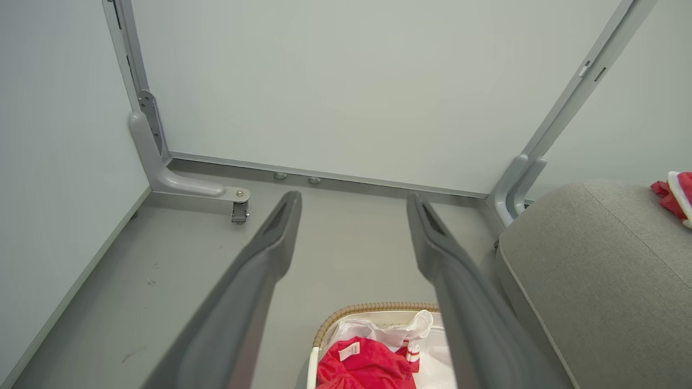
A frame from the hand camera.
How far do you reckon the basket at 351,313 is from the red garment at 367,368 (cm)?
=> I get 8.1 cm.
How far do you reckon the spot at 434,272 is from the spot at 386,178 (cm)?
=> I get 69.9 cm.
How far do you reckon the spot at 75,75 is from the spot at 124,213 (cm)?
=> I get 26.4 cm.
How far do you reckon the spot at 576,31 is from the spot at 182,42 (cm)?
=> I get 82.6 cm.
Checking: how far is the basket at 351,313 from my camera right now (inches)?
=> Around 15.3 in.
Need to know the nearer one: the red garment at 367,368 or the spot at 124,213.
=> It's the red garment at 367,368.
